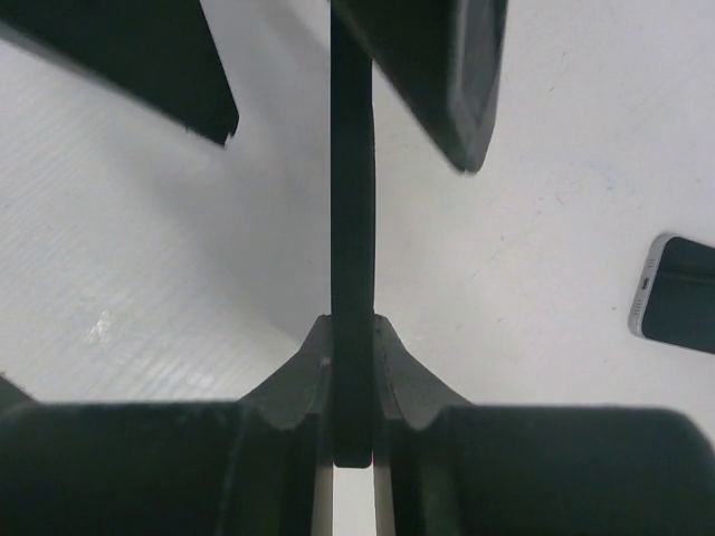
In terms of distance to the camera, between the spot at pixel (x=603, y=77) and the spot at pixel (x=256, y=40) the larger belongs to the spot at pixel (x=603, y=77).
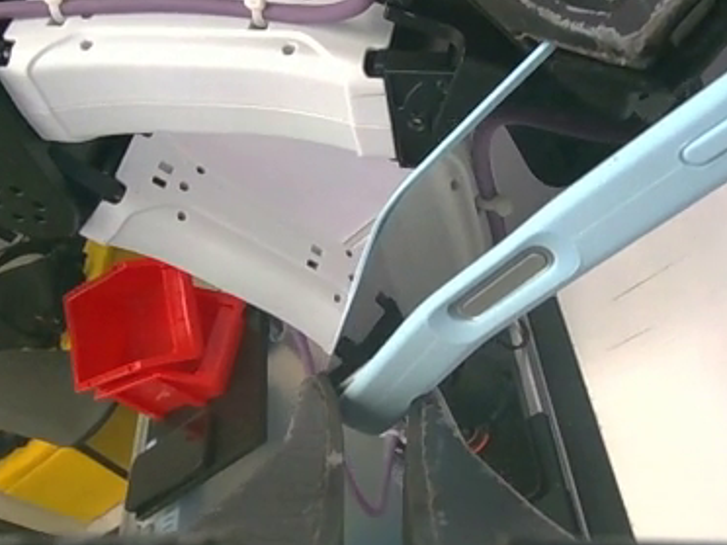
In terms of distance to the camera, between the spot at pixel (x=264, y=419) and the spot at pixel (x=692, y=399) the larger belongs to the spot at pixel (x=264, y=419).
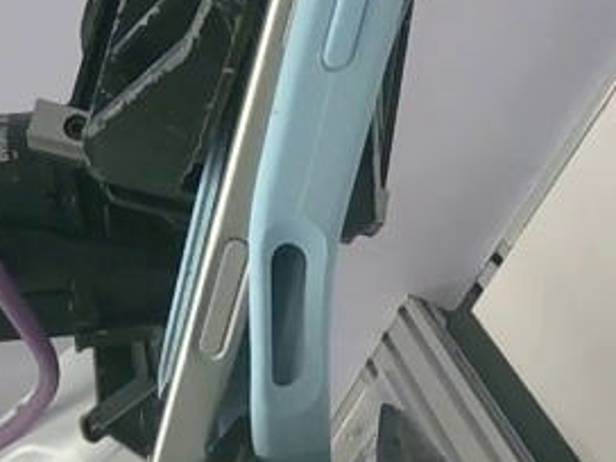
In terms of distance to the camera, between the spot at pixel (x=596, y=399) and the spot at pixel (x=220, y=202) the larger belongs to the spot at pixel (x=596, y=399).
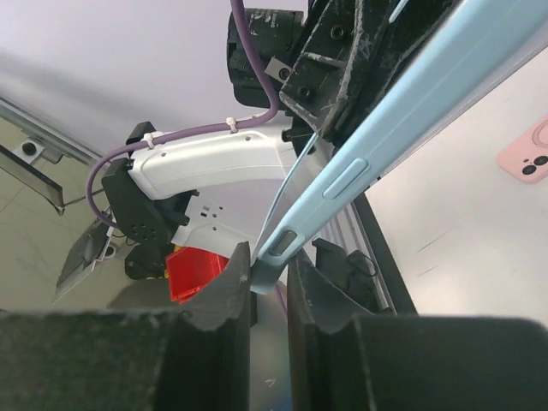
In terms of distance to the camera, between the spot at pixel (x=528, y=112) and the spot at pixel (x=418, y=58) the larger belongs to the spot at pixel (x=528, y=112).
